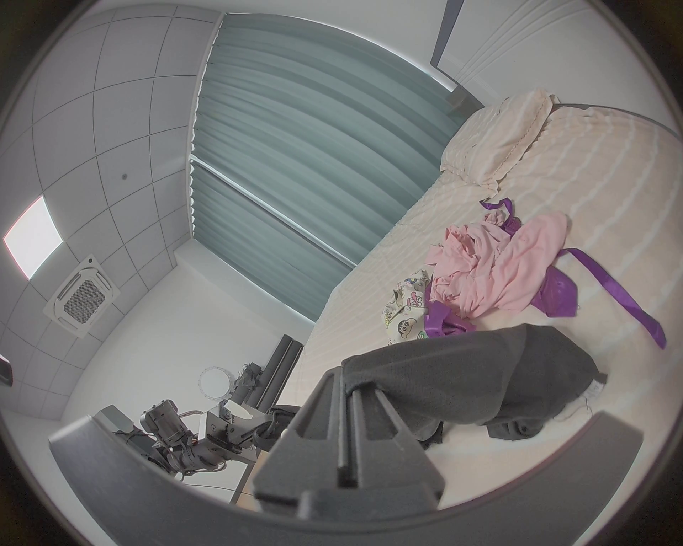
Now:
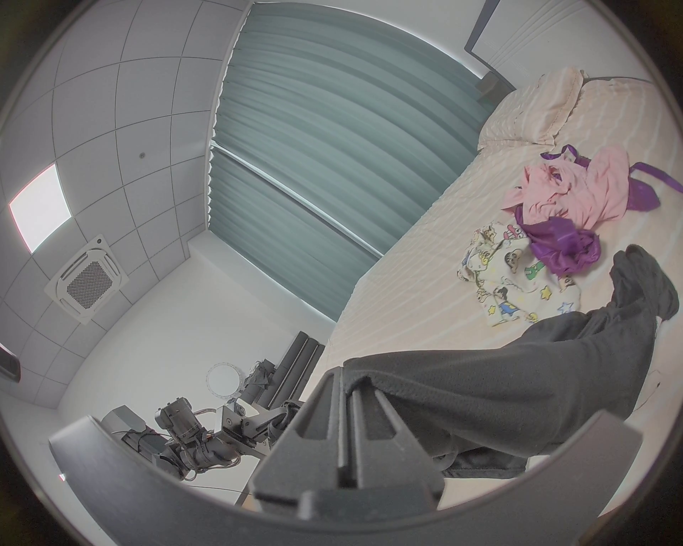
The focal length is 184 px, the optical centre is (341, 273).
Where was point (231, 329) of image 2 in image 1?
[219, 334]
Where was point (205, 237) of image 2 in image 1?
[190, 246]
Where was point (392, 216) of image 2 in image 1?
[362, 230]
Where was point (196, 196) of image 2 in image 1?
[179, 208]
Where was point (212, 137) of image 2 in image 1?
[191, 151]
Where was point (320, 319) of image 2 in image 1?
[303, 322]
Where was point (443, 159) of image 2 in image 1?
[409, 176]
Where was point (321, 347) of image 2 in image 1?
[301, 351]
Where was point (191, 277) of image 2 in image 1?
[178, 286]
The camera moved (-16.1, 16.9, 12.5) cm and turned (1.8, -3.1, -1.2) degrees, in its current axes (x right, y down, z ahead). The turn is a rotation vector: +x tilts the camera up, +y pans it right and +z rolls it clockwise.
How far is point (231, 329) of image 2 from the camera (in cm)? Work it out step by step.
Same point in image 1: (219, 334)
Lens distortion: too large to triangulate
Depth by eye: about 247.2 cm
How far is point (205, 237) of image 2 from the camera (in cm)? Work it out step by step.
Same point in image 1: (190, 246)
Lens distortion: too large to triangulate
Depth by eye: about 271.2 cm
